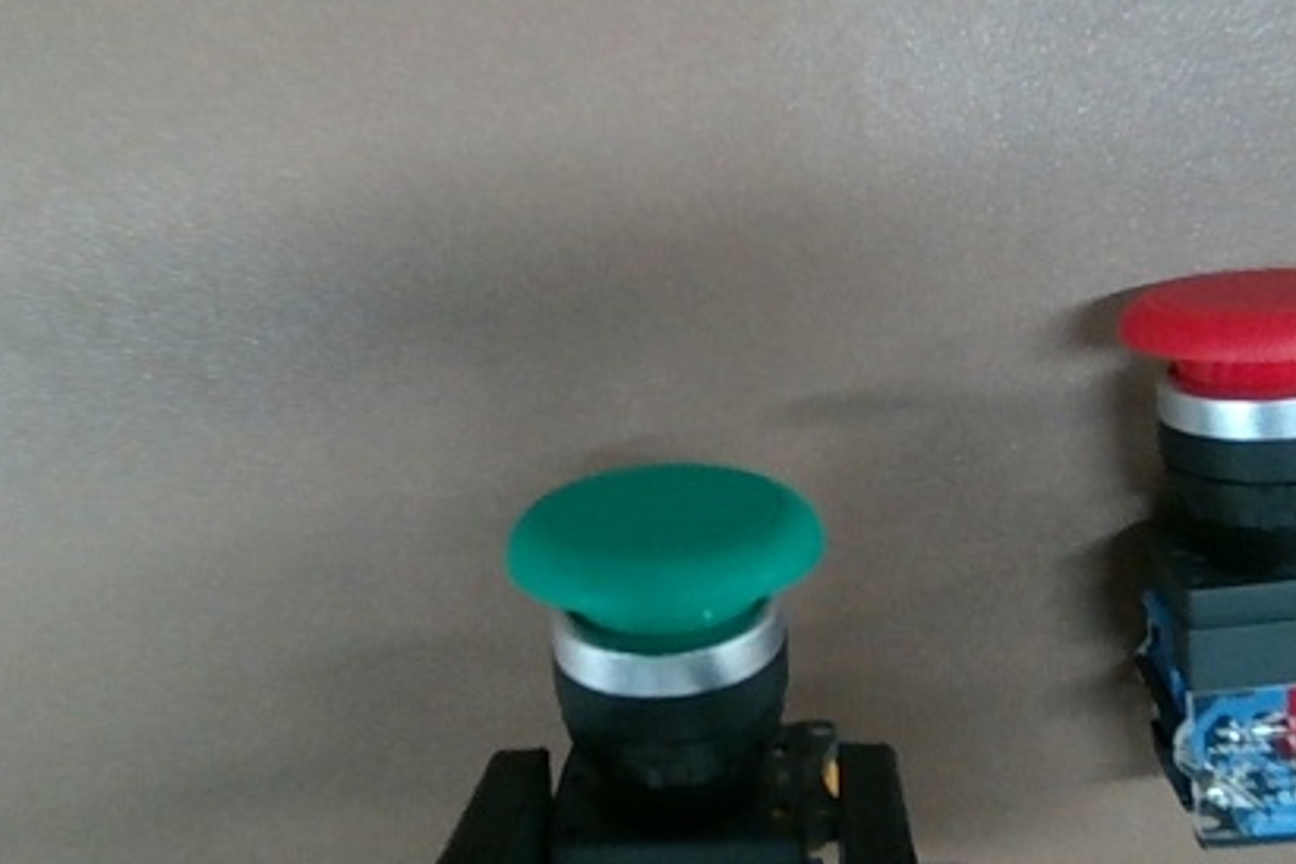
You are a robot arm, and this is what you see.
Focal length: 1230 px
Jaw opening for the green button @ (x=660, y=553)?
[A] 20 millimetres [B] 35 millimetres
[B]
